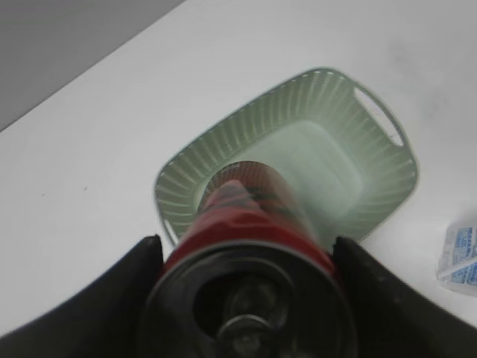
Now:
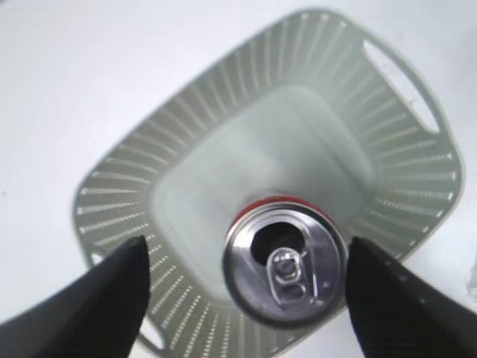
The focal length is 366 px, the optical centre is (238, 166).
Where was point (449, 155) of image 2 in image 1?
[410, 160]
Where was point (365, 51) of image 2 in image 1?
[355, 95]
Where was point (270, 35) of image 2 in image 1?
[294, 82]
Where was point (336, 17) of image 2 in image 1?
[337, 73]
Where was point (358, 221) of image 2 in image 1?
[351, 216]
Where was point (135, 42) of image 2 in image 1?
[194, 86]
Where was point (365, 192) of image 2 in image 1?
[356, 197]
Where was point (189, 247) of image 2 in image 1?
hidden
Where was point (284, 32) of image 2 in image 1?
[303, 81]
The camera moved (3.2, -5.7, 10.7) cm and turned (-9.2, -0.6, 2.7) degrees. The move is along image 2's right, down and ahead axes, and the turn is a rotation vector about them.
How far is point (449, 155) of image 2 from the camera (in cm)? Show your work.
In image 1: (410, 160)
Lens distortion: small
Without the rotation = (410, 160) rotated by (9.2, 0.6, -2.7) degrees = (416, 92)
Parallax in y = 92 - 155 = -63 px
Pixels from centre = 92 - 166 = -74 px
Depth = (focal length · move down - pixels from centre · move ahead) / parallax = (366 · (-5.7) - (-74) · 10.7) / (-63) = (-2086.2 - (-791.8)) / (-63) = -1294.4 / (-63) = 20.5 cm
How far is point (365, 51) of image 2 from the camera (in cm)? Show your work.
In image 1: (355, 95)
Lens distortion: small
Without the rotation = (355, 95) rotated by (9.2, 0.6, -2.7) degrees = (360, 25)
Parallax in y = 25 - 51 = -26 px
Pixels from centre = 25 - 166 = -141 px
Depth = (focal length · move down - pixels from centre · move ahead) / parallax = (366 · (-5.7) - (-141) · 10.7) / (-26) = (-2086.2 - (-1508.7)) / (-26) = -577.5 / (-26) = 22.2 cm
